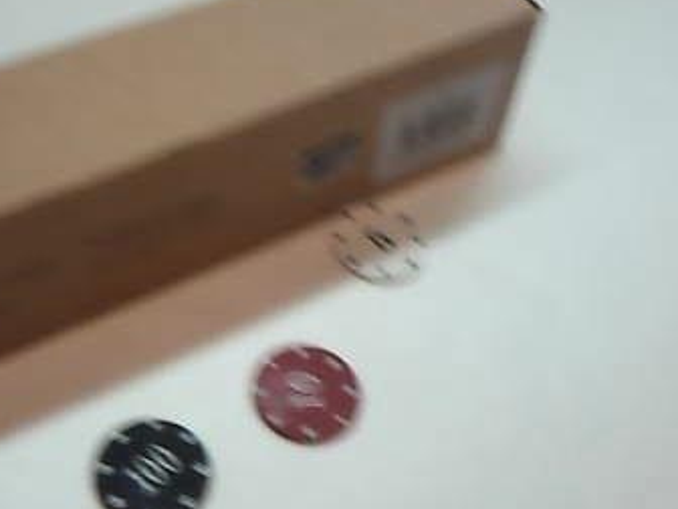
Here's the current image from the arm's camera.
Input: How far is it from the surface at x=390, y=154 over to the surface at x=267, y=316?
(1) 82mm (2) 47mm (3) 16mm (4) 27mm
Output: (1) 82mm
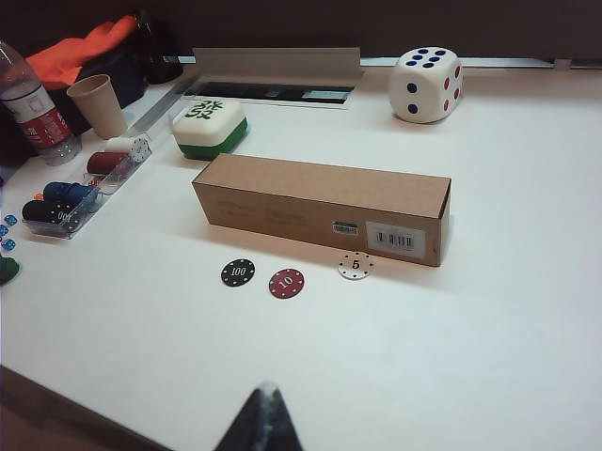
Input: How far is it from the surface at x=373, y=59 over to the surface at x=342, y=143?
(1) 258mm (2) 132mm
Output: (1) 258mm
